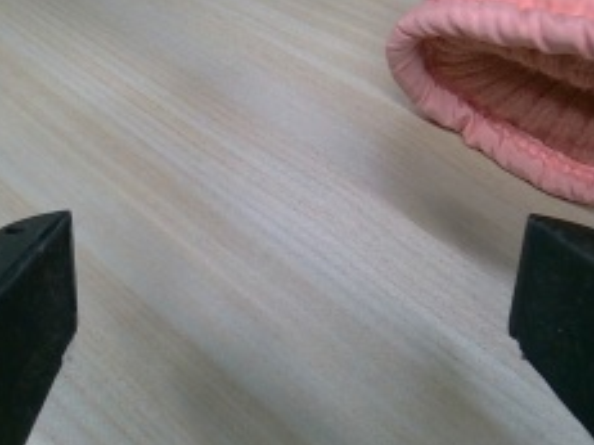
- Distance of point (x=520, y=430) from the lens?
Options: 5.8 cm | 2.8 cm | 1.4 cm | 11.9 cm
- 11.9 cm
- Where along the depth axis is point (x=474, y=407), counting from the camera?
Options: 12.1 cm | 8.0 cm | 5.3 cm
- 12.1 cm
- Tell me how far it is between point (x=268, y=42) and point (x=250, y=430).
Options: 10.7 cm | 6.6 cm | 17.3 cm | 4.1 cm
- 10.7 cm
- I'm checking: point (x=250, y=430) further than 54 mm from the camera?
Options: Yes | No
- Yes
